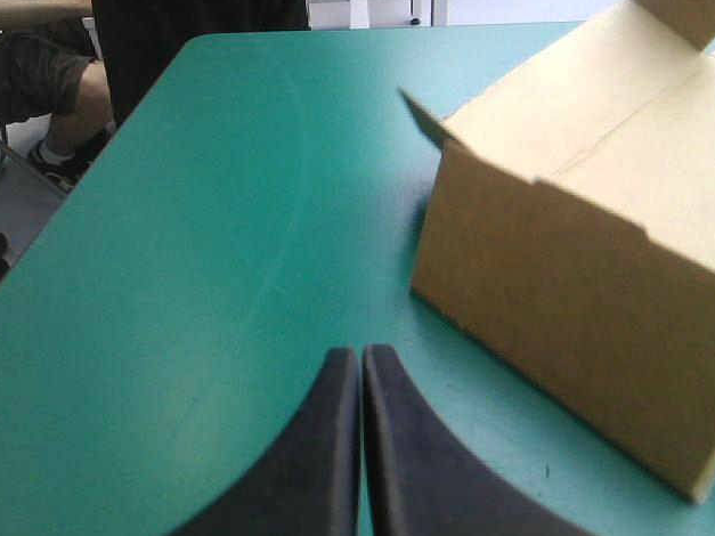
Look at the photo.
The spot at (464, 308) is at a depth of 0.287 metres.
From where the picture was taken, the spot at (396, 222) is about 0.352 metres away.
In the real scene, the spot at (448, 381) and the spot at (471, 516) are separated by 0.210 metres, point to point.
